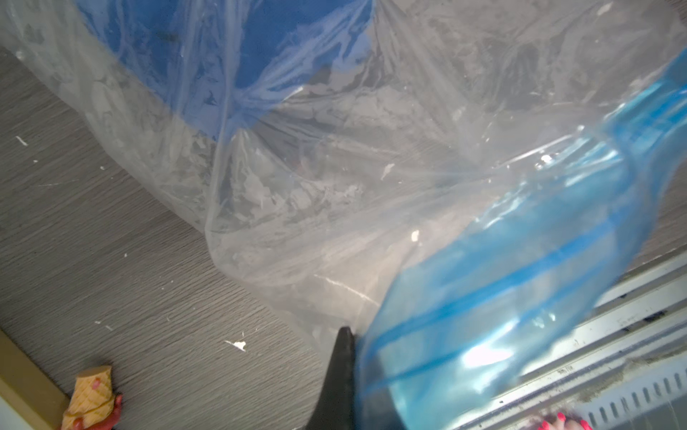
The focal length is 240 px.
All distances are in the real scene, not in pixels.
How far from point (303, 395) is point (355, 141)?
0.752ft

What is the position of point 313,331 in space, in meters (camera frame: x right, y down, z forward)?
(-0.034, 0.109, 0.224)

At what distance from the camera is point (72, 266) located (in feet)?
0.71

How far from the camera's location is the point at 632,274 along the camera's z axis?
0.731 ft

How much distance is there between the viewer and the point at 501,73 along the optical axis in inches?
7.37

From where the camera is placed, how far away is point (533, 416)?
0.779ft

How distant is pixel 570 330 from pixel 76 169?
0.47 meters

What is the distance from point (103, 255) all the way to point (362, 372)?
267mm

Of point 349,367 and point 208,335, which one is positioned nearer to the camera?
point 349,367

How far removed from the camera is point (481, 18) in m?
0.18

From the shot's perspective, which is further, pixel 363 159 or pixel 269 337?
pixel 269 337

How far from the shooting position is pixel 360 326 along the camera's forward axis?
20.6cm

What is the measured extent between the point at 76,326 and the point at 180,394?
0.367 feet

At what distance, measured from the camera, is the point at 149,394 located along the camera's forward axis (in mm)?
232

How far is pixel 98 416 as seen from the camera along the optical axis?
209 millimetres

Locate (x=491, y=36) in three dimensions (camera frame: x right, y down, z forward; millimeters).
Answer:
(109, -123, 185)

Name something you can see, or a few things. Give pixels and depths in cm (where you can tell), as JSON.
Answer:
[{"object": "cone toy", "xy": [91, 399], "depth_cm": 20.8}, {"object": "zip strip", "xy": [520, 279]}]

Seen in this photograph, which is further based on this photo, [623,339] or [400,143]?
[623,339]
